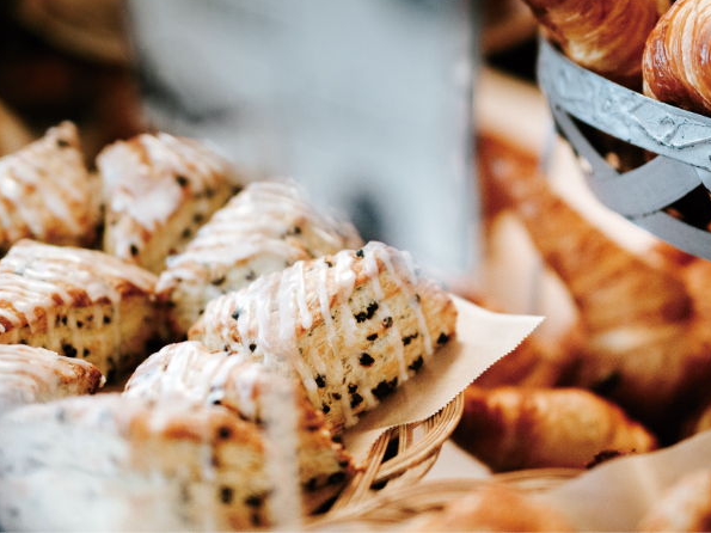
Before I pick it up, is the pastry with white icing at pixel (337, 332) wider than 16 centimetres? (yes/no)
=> No.
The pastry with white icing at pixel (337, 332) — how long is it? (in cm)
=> 11.9
